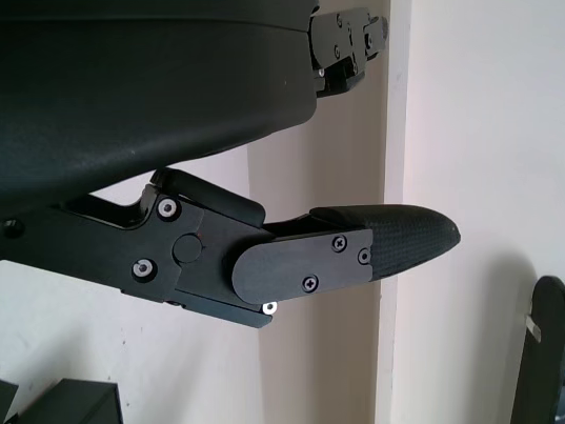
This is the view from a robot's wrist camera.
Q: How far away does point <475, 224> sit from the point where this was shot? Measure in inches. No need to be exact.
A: About 15 inches.
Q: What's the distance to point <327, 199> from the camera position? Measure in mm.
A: About 411 millimeters.
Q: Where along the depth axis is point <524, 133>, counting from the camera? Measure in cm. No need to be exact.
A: About 36 centimeters.
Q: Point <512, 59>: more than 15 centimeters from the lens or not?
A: Yes.
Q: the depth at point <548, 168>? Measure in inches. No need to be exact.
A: About 15 inches.
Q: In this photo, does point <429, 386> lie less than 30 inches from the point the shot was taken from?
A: Yes.
